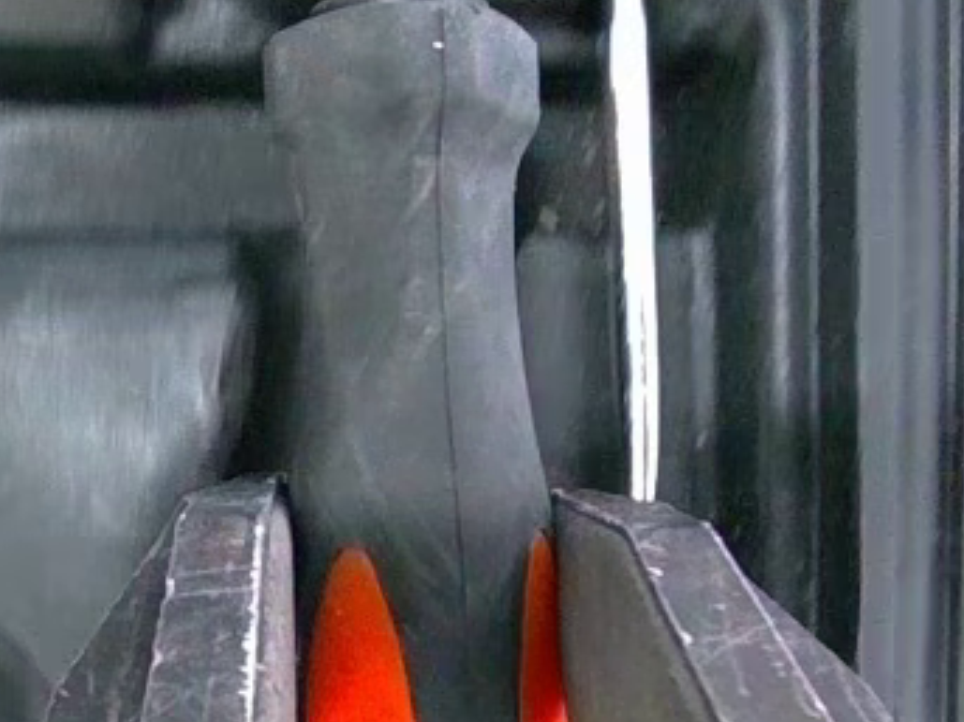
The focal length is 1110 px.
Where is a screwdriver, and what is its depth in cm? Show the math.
Location: (406, 85)
Edges: (298, 359), (520, 346)
Span in the image = √((520 − 298)² + (359 − 346)²) = 222 px
Physical span ≈ 1.9 cm
Distance from the camera = focal length × physical span / span in the image = 1110 × 1.9 / 222 = 9.5 cm
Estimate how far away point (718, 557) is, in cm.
7.9
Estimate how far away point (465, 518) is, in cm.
9.2
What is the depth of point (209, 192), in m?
0.101
